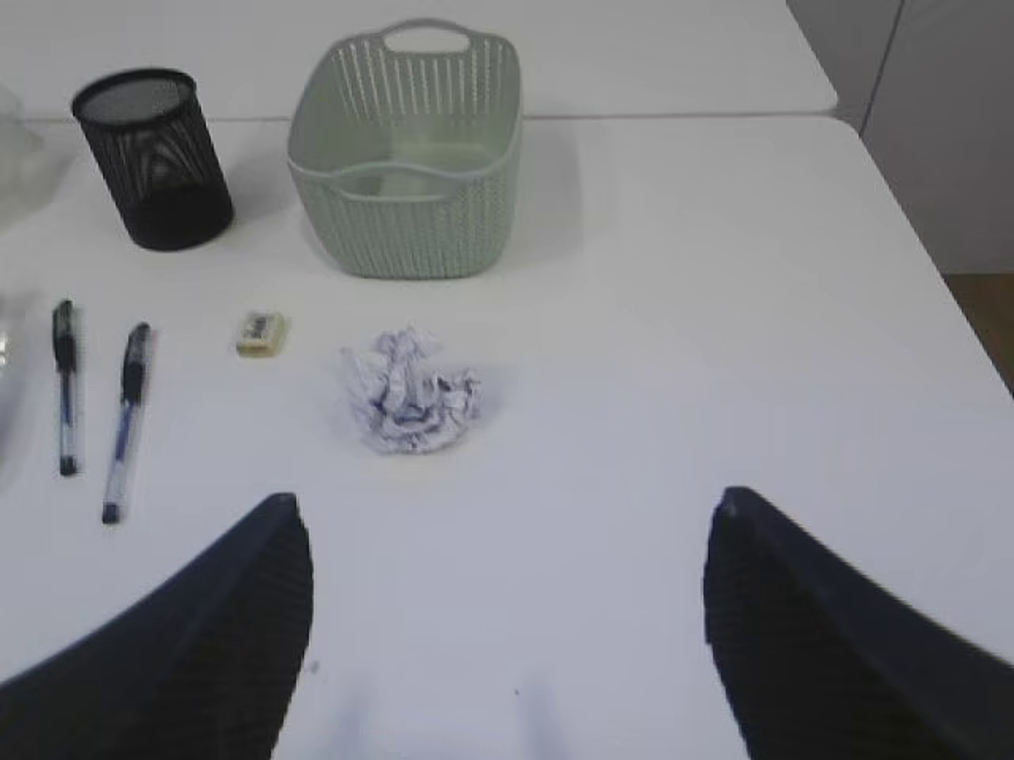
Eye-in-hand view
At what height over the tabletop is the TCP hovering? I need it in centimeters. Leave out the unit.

25.3

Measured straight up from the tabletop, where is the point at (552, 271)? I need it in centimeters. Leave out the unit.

0.0

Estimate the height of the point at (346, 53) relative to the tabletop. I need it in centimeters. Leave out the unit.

8.6

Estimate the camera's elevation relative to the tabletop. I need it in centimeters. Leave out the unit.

35.7

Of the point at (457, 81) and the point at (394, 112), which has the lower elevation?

point at (394, 112)

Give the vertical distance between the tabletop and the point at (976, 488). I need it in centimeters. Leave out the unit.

0.0

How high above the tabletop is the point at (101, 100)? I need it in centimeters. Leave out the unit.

9.3

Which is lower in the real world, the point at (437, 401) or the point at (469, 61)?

point at (437, 401)

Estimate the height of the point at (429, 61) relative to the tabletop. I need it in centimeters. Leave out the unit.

7.1

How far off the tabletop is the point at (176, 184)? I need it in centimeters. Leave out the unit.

5.4

